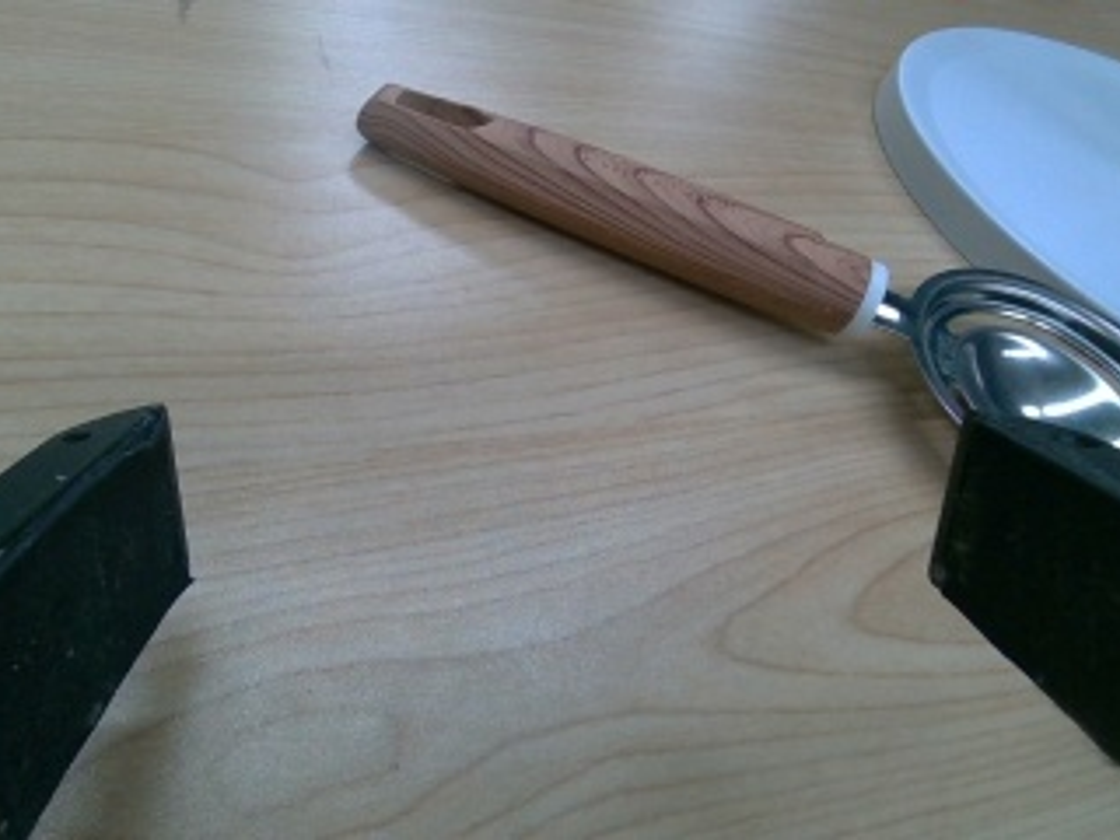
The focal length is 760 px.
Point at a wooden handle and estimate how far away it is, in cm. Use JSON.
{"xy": [684, 229], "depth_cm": 16.2}
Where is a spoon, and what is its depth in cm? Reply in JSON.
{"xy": [1023, 355], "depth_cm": 16.9}
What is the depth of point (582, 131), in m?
0.21
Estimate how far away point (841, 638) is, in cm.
12.8
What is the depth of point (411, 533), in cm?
12.2
